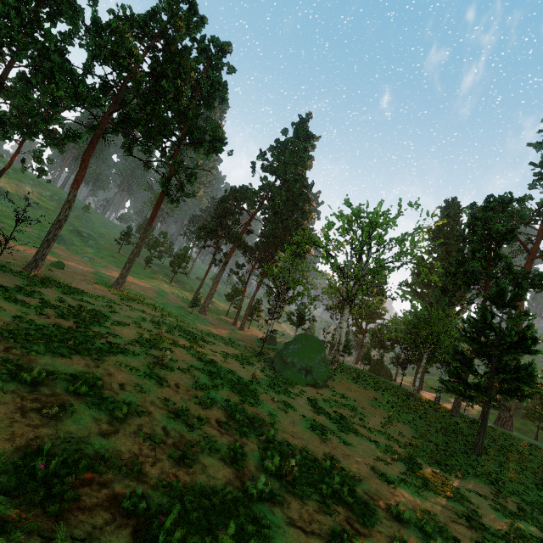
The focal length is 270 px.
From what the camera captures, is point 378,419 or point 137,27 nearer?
point 378,419

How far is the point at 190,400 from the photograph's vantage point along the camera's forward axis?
1258cm

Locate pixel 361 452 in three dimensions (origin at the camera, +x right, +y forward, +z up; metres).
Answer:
(5.11, 15.36, -10.25)

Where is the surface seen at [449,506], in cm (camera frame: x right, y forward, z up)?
(821, 1254, -1083)

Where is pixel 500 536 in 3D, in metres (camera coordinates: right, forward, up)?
(9.48, 11.26, -10.99)

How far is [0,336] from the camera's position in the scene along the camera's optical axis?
34.1ft

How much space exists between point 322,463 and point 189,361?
32.9ft

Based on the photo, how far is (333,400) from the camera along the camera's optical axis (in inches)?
960

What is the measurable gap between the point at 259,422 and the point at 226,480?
18.8ft

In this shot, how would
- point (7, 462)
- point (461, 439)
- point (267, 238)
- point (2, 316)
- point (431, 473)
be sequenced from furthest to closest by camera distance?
point (267, 238)
point (461, 439)
point (431, 473)
point (2, 316)
point (7, 462)

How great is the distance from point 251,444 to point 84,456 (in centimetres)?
659

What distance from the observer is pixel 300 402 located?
20203 mm

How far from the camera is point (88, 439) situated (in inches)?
285

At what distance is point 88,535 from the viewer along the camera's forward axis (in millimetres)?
4715

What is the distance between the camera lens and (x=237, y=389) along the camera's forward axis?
1655 cm

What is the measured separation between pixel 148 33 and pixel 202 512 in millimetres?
41104

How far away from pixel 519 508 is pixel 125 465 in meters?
22.0

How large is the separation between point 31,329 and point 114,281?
77.6 feet

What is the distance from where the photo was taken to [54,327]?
13930 millimetres

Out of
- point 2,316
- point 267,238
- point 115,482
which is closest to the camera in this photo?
point 115,482

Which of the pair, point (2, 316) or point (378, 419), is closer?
point (2, 316)

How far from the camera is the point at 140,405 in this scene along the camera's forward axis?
10109 millimetres

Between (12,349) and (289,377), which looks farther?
(289,377)
